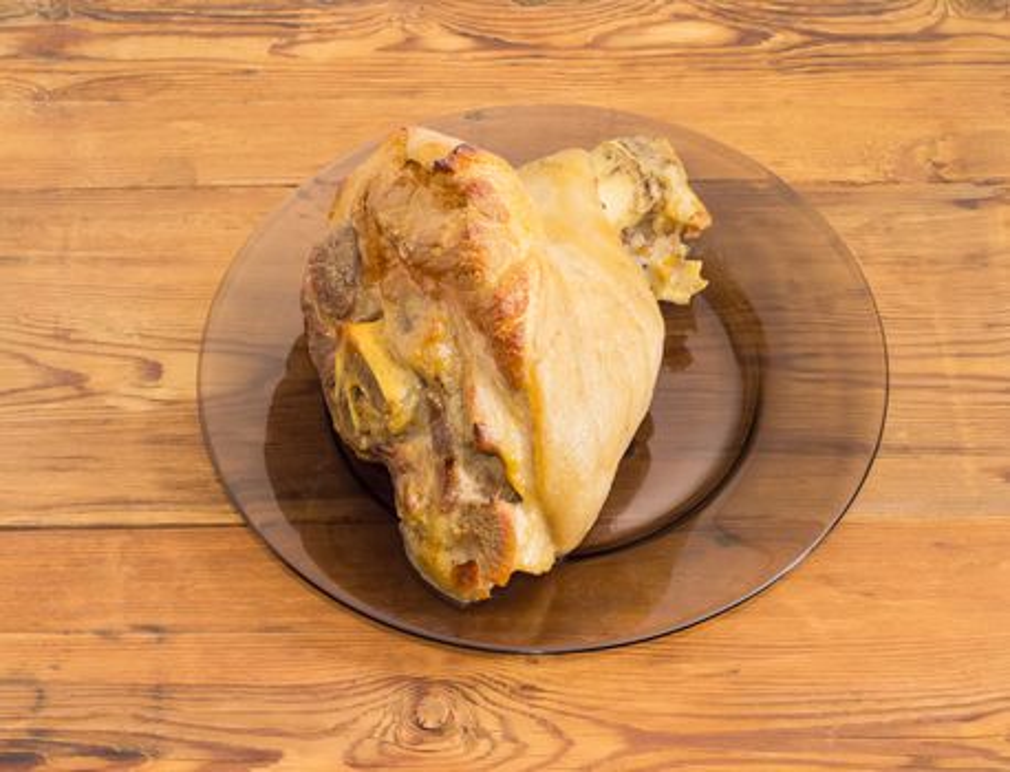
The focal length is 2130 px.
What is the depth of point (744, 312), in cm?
88.2
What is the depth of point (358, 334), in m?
0.784
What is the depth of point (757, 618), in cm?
82.4
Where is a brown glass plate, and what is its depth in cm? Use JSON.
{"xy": [682, 470], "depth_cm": 83.0}
